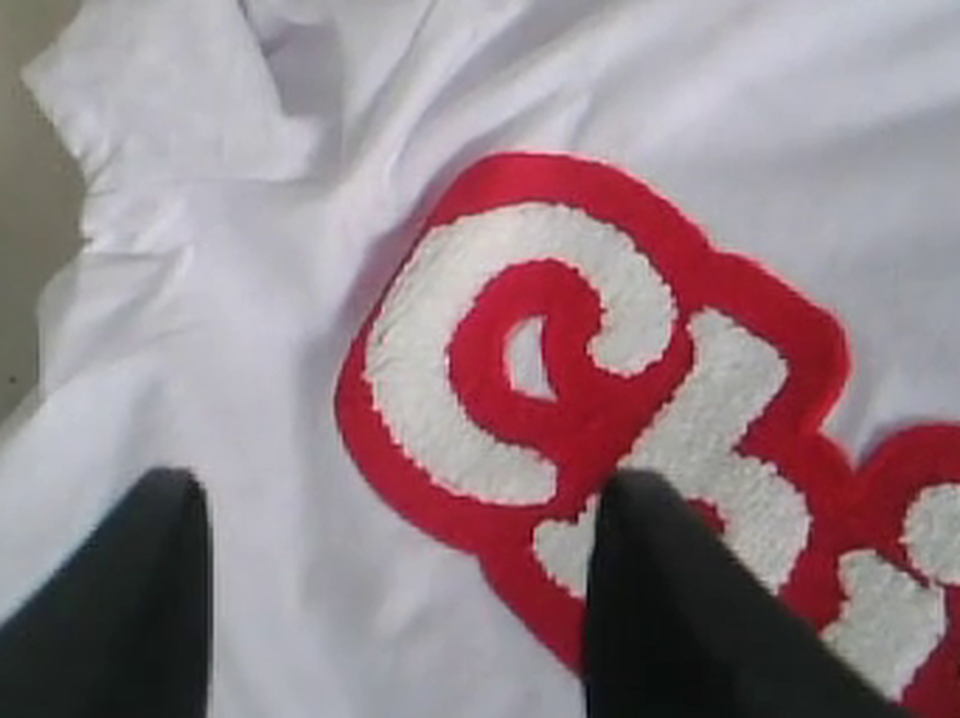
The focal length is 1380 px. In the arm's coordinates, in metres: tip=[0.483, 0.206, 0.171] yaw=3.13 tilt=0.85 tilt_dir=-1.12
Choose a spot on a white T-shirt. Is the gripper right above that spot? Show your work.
White T-shirt: pixel (759, 88)
Where the gripper would land: (783, 671)
Offset right in the image ≈ 0.007 m
Offset up in the image ≈ 0.116 m
Image right, in the arm's axes = (cos(yaw), sin(yaw)) = (cos(3.13), sin(3.13)) = (-1.000, 0.012)
Image up, in the arm's axes = (-sin(yaw), cos(yaw)) = (-0.012, -1.000)
Move = offset right × image right + offset up × image up = 0.007 × (-1.000, 0.012) + 0.116 × (-0.012, -1.000) = (-0.008, -0.116) m
Goal = tip + move = (0.483, 0.206) + (-0.008, -0.116) = (0.475, 0.090) m
Distance to move = √((-0.008)² + (-0.116)²) = 0.116 m
Lined up (within 0.02 m)? 0.116 ≥ 0.02, so no
